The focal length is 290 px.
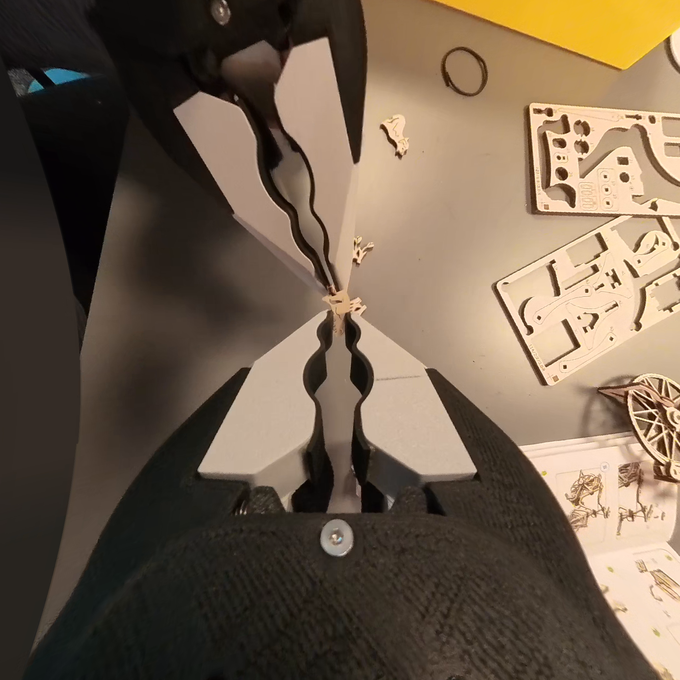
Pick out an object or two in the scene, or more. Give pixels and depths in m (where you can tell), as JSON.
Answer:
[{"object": "yellow box", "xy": [551, 26], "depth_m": 0.224}, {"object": "black ring", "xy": [464, 72]}]

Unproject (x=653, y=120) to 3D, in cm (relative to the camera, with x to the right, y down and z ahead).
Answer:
(26.7, -18.7, 24.3)

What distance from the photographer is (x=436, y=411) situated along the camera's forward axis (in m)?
0.080

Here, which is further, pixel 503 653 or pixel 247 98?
pixel 247 98

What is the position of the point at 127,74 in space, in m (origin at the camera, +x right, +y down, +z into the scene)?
(-0.078, -0.097, 0.105)

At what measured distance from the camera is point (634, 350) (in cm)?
23.3

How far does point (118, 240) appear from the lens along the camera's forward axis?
19.5cm

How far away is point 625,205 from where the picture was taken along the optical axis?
232 mm

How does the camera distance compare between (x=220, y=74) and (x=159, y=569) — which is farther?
(x=220, y=74)

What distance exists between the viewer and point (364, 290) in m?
0.212

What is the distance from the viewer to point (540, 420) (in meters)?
0.222

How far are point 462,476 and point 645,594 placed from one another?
277mm

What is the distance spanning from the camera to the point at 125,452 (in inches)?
7.47

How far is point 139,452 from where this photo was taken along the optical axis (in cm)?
19.1

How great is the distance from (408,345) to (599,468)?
16.5cm

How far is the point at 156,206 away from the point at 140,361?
0.354ft

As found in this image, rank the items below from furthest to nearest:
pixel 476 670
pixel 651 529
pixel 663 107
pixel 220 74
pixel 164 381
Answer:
pixel 663 107, pixel 651 529, pixel 164 381, pixel 220 74, pixel 476 670

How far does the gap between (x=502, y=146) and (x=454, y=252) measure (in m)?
0.097
